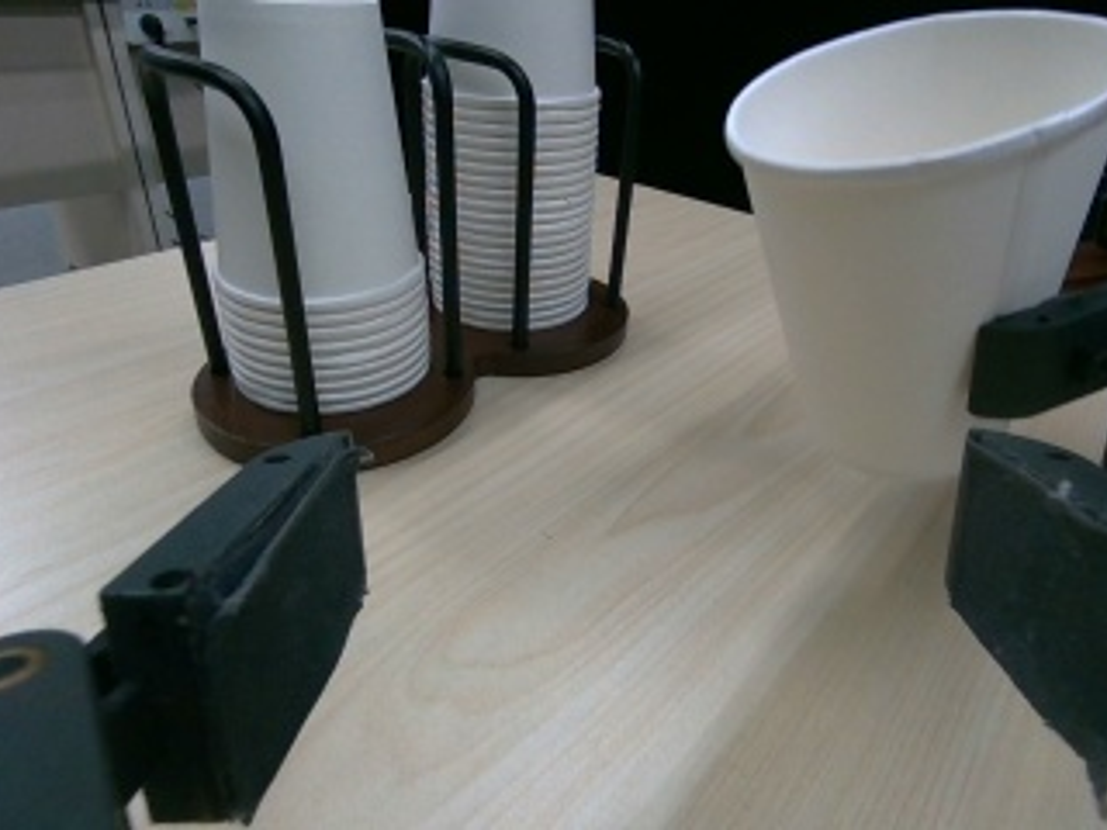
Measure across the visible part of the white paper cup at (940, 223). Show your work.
Physical span: about 7.5 cm
Endpoints: (729, 137), (1062, 274)
Span in pixels = sqrt((1062 - 729)^2 + (274 - 137)^2) = 360 px
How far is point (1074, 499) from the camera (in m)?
0.070
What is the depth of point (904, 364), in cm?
16.3
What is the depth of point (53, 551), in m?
0.219
